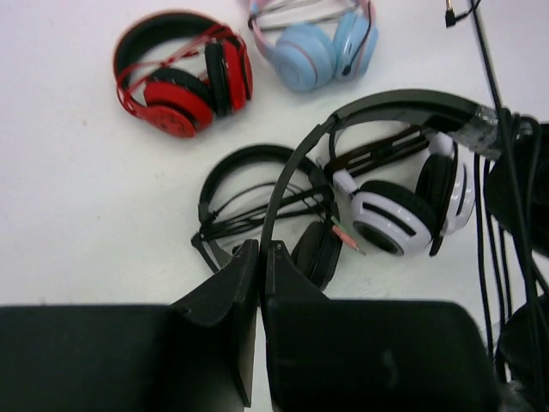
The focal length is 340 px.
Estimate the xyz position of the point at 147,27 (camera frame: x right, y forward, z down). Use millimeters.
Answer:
(-173, 443, -243)

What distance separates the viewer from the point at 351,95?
48.1 cm

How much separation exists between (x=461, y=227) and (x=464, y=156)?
14.3cm

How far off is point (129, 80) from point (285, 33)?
212 mm

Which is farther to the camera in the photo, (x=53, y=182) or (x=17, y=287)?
(x=53, y=182)

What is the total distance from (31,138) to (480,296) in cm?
61.5

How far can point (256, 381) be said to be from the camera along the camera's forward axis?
1.257 ft

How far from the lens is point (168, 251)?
1.344 ft

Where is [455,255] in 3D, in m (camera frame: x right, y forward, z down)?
(0.235, 0.438, 0.059)

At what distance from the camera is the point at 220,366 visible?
2.40 inches

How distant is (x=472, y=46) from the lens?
20.48 inches

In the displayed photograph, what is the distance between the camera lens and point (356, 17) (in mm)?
425

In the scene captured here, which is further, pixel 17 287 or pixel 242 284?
pixel 17 287

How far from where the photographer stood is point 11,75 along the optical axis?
446 mm

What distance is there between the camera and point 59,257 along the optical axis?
0.397m

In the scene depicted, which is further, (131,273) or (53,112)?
(53,112)

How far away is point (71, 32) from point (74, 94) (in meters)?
0.100

